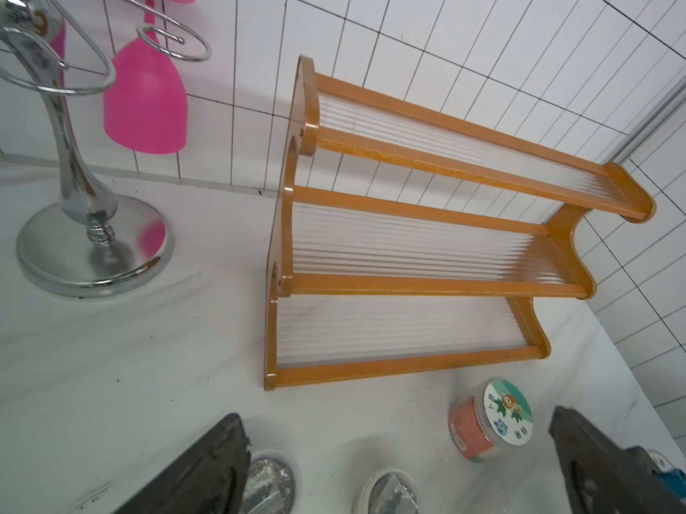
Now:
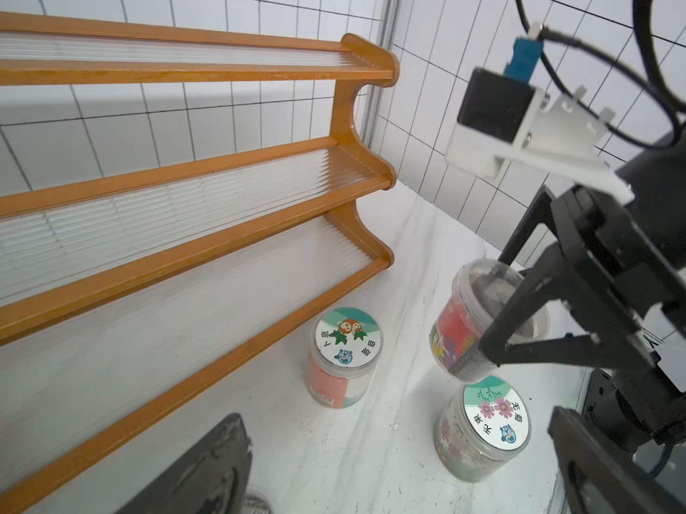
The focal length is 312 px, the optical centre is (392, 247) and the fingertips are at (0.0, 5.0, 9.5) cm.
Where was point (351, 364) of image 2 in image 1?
[504, 437]
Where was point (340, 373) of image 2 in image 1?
[491, 437]
